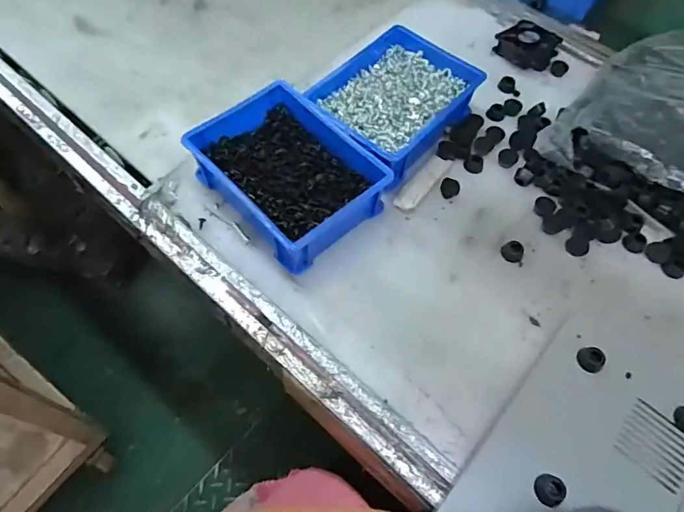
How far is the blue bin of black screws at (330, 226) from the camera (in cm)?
54.2
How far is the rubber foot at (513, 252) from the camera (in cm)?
53.8
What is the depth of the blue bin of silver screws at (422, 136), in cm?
60.5
